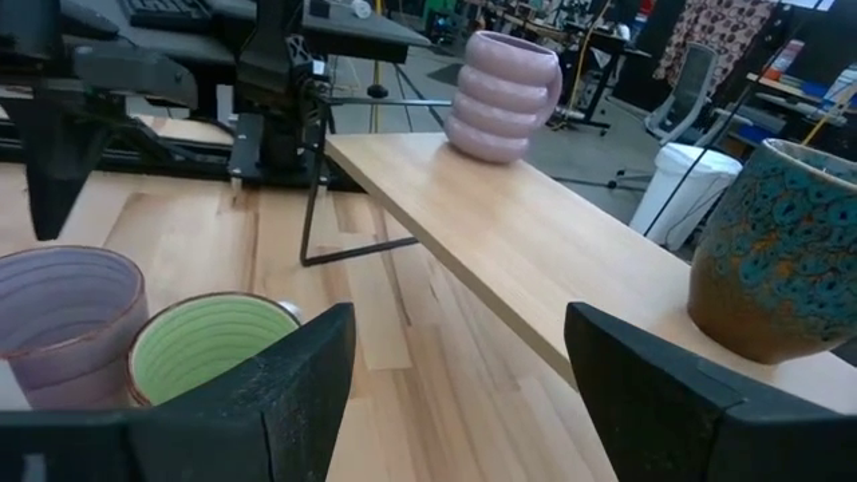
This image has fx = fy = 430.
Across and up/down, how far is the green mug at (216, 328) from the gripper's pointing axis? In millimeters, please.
The in-plane displacement from the gripper axis to the green mug at (216, 328) amounts to 134 millimeters to the left and 81 millimeters down.
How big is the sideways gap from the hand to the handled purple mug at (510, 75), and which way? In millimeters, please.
For the handled purple mug at (510, 75): 63 millimeters to the right.
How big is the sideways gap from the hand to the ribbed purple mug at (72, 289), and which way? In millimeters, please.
For the ribbed purple mug at (72, 289): 231 millimeters to the left.
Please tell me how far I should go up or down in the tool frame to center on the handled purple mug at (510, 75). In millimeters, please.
The gripper's vertical error to the handled purple mug at (510, 75), expressed in its own frame, is 60 millimeters up.
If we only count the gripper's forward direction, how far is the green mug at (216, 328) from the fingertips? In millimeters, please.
Roughly 124 millimeters.
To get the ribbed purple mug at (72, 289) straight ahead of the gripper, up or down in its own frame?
In the gripper's frame, the vertical direction toward the ribbed purple mug at (72, 289) is down.
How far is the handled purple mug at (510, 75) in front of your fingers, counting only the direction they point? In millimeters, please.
Still 305 millimeters.
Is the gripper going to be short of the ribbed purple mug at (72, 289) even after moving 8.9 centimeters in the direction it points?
yes
